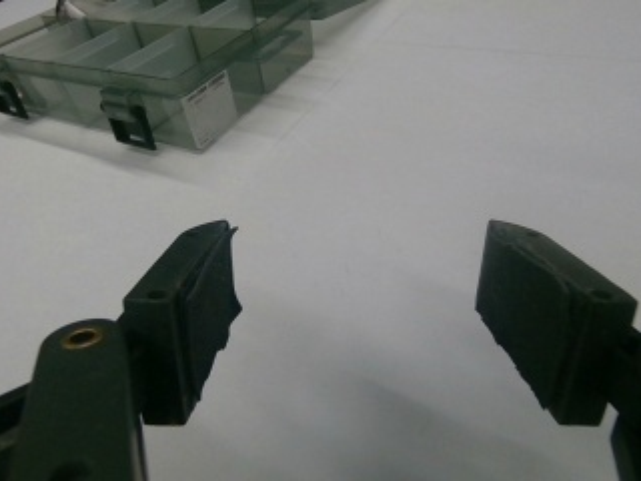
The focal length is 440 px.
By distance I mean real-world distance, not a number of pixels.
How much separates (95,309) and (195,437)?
70 mm

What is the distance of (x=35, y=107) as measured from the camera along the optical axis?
279 mm

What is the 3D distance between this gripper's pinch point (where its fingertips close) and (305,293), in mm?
50

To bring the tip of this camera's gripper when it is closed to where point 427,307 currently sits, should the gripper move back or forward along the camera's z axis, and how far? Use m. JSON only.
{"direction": "forward", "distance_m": 0.035}

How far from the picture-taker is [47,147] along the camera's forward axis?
10.16 inches

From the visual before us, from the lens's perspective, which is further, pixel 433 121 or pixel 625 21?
pixel 625 21

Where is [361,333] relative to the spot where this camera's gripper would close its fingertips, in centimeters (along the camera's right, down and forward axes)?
(0.4, 2.4, 3.1)

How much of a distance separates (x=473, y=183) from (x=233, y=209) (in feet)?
0.350

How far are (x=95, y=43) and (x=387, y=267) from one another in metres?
0.225

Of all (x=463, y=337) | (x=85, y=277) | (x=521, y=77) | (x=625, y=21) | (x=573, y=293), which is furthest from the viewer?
(x=625, y=21)

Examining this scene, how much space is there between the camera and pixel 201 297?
0.079m

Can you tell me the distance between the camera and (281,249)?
0.175 meters

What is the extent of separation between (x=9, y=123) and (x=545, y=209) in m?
0.324

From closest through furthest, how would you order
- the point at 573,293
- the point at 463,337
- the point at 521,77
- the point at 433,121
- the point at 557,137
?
the point at 573,293
the point at 463,337
the point at 557,137
the point at 433,121
the point at 521,77

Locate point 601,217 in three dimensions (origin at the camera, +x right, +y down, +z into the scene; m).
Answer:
(0.109, -0.009, 0.167)

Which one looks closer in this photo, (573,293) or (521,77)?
(573,293)

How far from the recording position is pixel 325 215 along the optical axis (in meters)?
0.186

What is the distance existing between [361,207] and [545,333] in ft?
0.379

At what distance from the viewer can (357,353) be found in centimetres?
13.8

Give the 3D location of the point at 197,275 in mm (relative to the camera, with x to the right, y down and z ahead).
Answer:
(-22, 6, 79)

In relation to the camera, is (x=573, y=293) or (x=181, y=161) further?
(x=181, y=161)

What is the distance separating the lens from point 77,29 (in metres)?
0.292

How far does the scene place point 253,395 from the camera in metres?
0.132

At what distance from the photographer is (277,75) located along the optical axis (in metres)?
0.268

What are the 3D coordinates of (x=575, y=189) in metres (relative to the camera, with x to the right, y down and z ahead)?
(0.106, -0.021, 0.179)

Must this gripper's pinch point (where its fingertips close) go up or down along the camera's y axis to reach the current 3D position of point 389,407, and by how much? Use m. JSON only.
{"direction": "down", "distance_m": 0.042}

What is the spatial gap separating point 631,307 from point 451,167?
13.9 cm
